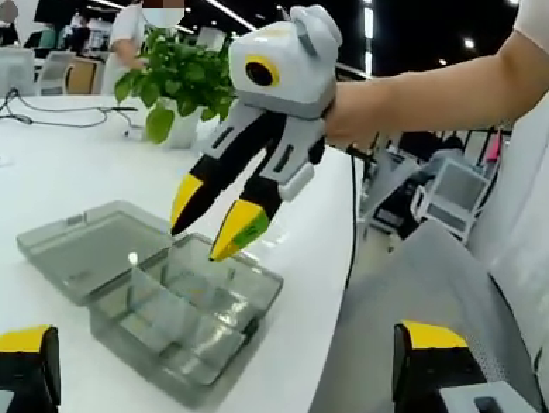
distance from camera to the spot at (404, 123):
0.281 m
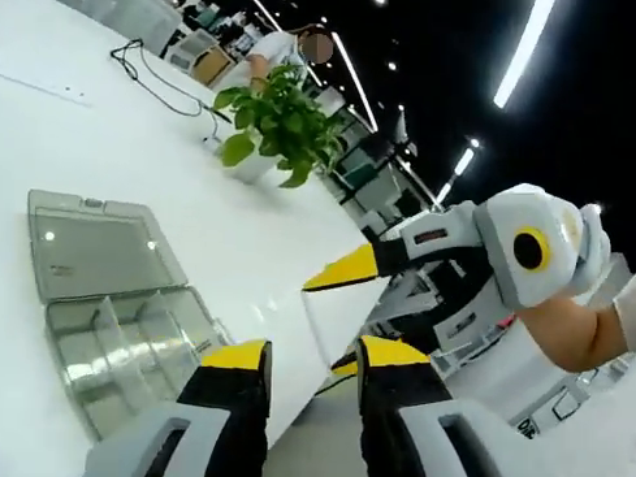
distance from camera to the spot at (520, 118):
2.474 m
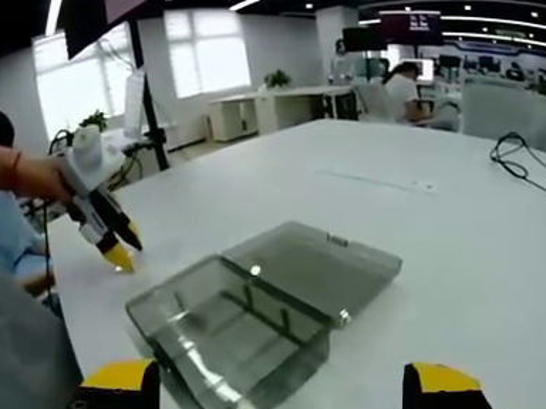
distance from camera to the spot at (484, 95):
0.853 m
